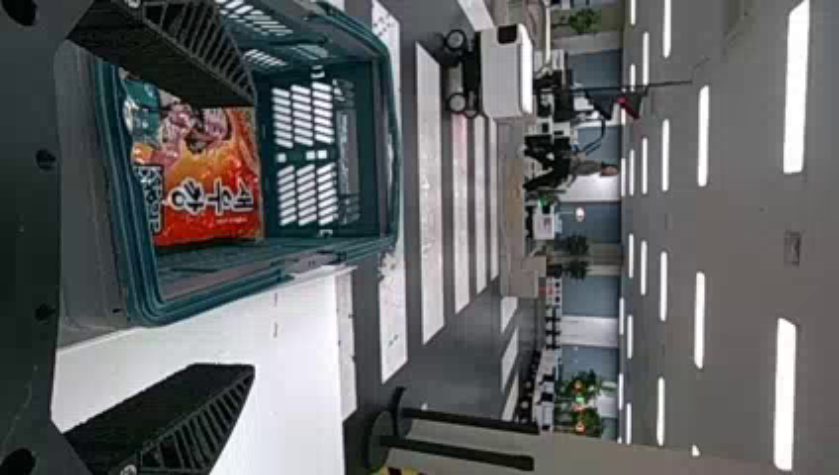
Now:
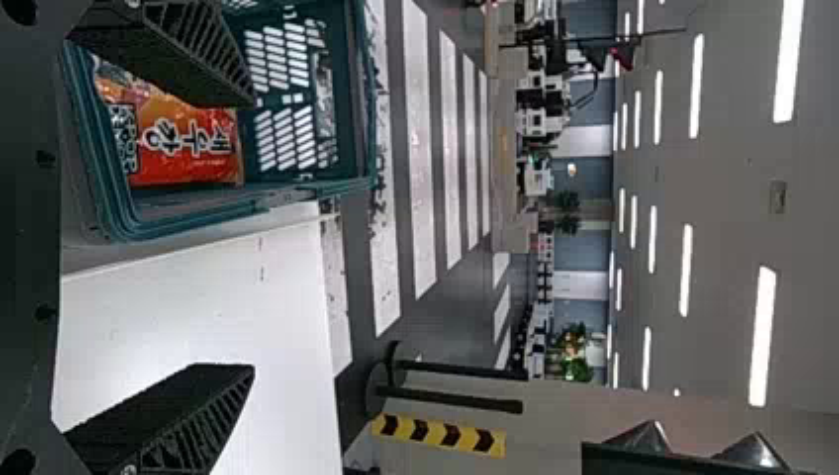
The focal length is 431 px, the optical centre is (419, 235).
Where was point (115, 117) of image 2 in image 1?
[144, 179]
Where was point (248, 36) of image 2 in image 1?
[275, 93]
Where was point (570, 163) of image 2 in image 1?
[578, 207]
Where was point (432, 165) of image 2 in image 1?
[442, 209]
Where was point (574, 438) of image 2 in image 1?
out of view
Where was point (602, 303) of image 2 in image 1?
[612, 350]
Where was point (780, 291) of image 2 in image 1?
[801, 345]
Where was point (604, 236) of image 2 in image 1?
[613, 281]
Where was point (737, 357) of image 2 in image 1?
[758, 414]
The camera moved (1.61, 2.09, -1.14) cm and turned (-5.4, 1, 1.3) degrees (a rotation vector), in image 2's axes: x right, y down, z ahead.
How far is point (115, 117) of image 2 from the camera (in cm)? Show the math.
In image 1: (144, 179)
Lens distortion: small
With the camera's turn undone = (144, 179) rotated by (5.4, -1, -1.3) degrees = (127, 143)
Parallax in y = 143 − 117 = 26 px
Pixels from centre = 143 − 235 = -92 px
Depth = (focal length × move down − pixels from centre × move ahead) / parallax = (431 × 2.09 − (-92) × (-1.14)) / 26 = (900.79 − 104.88) / 26 = 795.91 / 26 = 30.6 cm
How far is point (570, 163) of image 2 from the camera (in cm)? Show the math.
In image 1: (578, 207)
Lens distortion: small
With the camera's turn undone = (578, 207) rotated by (5.4, -1, -1.3) degrees = (570, 163)
Parallax in x = 570 − 570 = 0 px, too small to triangulate
Depth by eye ≈ 1187.8 cm
